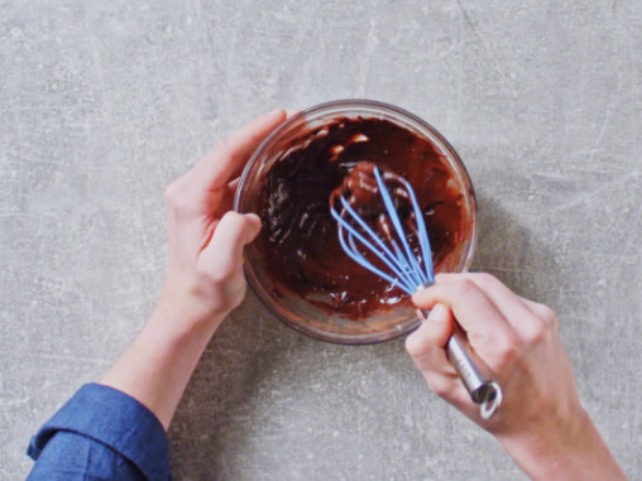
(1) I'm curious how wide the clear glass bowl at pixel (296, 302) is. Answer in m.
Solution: 0.174
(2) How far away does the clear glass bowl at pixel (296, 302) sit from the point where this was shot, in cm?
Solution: 85.3
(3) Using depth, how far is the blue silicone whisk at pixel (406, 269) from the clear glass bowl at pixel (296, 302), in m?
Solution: 0.087
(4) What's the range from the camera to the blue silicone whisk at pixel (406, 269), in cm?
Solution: 82.6
